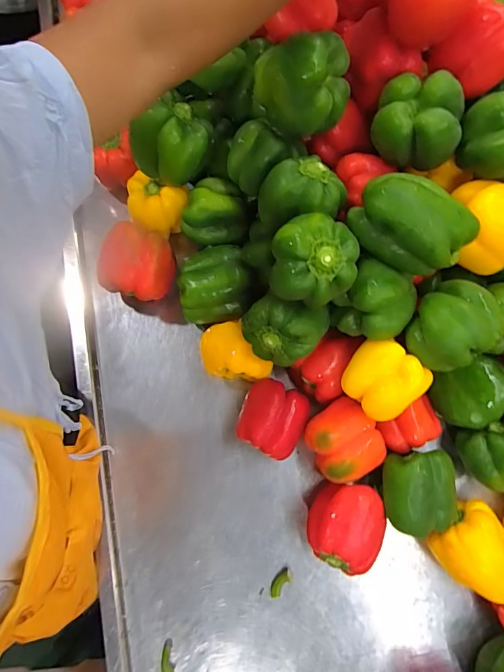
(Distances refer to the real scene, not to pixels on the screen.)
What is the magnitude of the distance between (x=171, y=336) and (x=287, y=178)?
0.935ft

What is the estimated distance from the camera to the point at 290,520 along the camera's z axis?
547 mm

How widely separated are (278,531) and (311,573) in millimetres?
65

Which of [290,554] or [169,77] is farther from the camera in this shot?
[290,554]

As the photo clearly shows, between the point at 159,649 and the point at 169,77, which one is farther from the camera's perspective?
the point at 159,649

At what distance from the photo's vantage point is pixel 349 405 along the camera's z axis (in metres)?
0.505

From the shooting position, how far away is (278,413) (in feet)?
1.659

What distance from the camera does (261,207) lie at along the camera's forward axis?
0.475m

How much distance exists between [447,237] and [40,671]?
0.891 meters

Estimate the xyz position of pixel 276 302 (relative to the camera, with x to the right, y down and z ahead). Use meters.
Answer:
(0.026, -0.036, 0.445)

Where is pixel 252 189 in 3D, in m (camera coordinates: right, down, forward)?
(0.000, -0.188, 0.534)

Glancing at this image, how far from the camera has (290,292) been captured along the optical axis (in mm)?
413

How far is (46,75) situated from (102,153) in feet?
1.175

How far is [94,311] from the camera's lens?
0.598m

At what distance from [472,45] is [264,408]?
0.456m

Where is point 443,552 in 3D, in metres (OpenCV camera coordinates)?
(0.227, 0.257, 0.492)

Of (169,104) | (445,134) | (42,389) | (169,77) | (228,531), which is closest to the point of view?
(42,389)

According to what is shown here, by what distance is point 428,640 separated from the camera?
517mm

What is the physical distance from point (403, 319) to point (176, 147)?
33.5cm

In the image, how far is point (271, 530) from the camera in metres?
0.544

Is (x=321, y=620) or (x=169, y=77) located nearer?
(x=169, y=77)

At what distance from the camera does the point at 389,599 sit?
52.3 cm

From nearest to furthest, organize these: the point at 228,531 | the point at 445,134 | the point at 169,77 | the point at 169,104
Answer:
1. the point at 169,77
2. the point at 445,134
3. the point at 169,104
4. the point at 228,531
